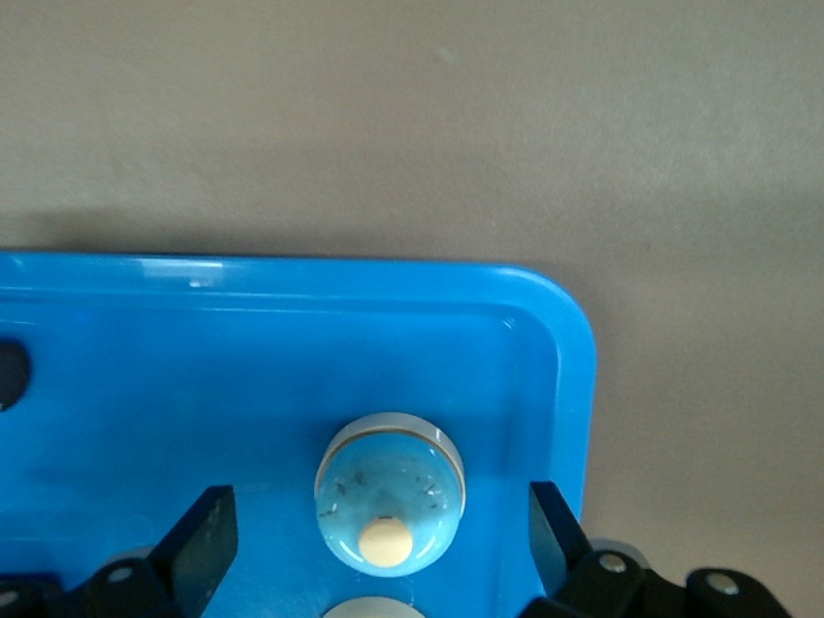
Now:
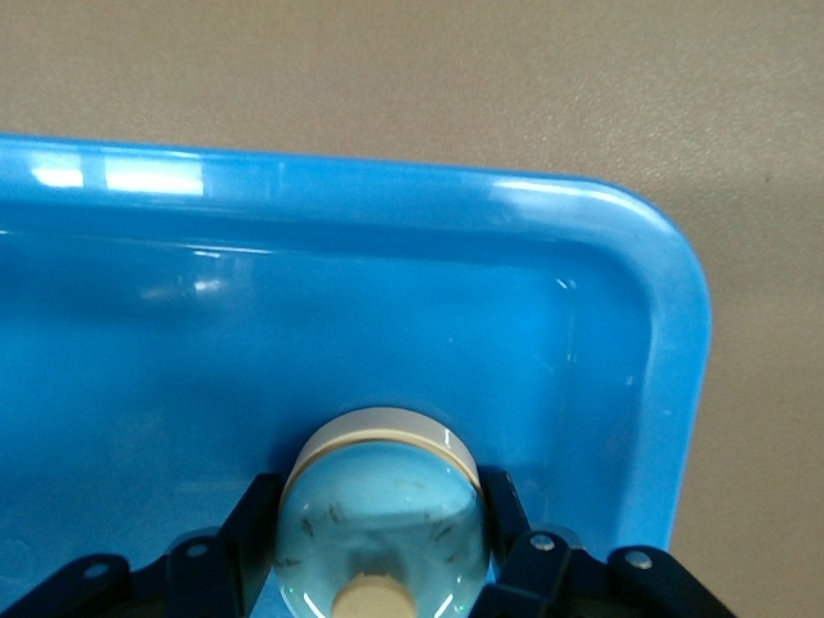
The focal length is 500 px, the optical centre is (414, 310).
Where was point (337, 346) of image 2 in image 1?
[354, 372]
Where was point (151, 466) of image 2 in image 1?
[226, 459]
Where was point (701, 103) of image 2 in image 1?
[597, 197]
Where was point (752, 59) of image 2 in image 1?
[629, 167]
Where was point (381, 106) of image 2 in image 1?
[378, 207]
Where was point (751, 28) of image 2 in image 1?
[626, 147]
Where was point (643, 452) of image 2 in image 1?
[558, 437]
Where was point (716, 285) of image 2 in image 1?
[617, 319]
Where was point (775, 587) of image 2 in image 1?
[678, 534]
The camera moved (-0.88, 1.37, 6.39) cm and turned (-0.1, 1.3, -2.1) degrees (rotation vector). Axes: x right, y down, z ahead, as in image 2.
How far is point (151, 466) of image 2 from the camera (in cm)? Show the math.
Match in image 1: (226, 459)
Lens distortion: small
Corrected for the turn = (226, 459) rotated by (0.1, -1.3, 2.1) degrees = (208, 452)
Parallax in x = 208 - 151 = 57 px
Pixels from centre = 208 - 414 = -206 px
Depth = (focal length × move right - pixels from centre × move ahead) / parallax = (500 × (-0.88) - (-206) × 6.39) / 57 = (-440 - (-1316.34)) / 57 = 876.34 / 57 = 15.4 cm
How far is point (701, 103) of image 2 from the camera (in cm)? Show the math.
Match in image 1: (597, 197)
Lens distortion: small
Corrected for the turn = (597, 197) rotated by (0.1, -1.3, 2.1) degrees = (588, 204)
Parallax in x = 588 - 701 = -113 px
Pixels from centre = 588 - 414 = 174 px
Depth = (focal length × move right - pixels from centre × move ahead) / parallax = (500 × (-0.88) - 174 × 6.39) / (-113) = (-440 - 1111.86) / (-113) = -1551.86 / (-113) = 13.7 cm
